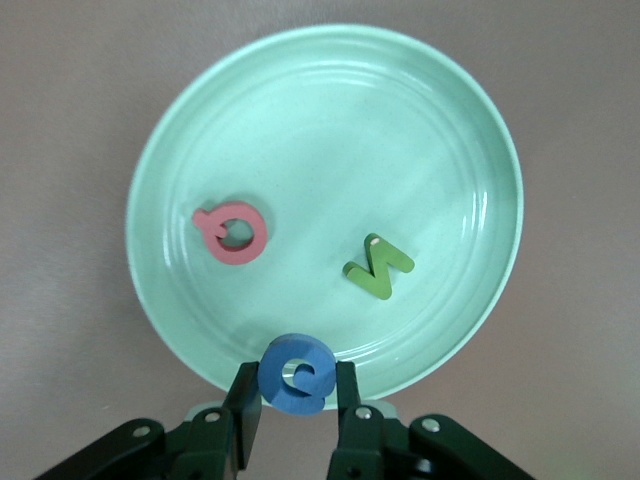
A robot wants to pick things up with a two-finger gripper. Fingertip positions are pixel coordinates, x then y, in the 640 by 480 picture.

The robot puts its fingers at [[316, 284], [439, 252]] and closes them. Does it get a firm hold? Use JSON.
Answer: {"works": true}

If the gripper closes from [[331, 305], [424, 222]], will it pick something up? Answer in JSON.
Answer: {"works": true}

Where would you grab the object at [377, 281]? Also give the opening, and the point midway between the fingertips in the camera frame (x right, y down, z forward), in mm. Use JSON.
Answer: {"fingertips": [[341, 313], [417, 215]], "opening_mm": 72, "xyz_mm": [32, 14, 221]}

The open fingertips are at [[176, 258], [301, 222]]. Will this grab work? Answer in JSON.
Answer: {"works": false, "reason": "blocked"}

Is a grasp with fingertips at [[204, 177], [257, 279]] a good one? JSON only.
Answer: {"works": true}

